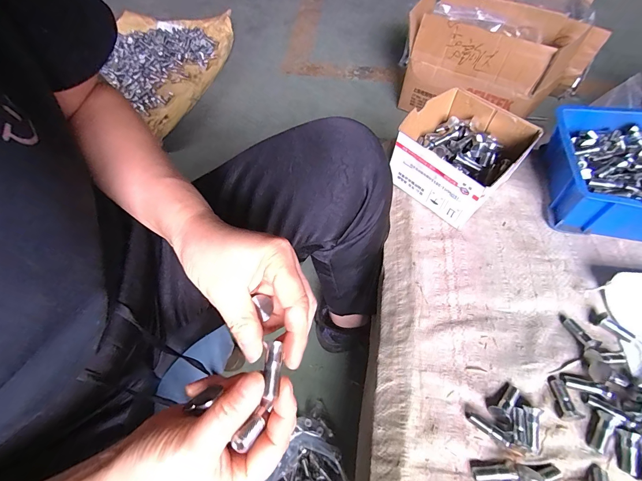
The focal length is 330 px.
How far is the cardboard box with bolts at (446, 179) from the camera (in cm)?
45.3
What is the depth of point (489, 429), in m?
0.301
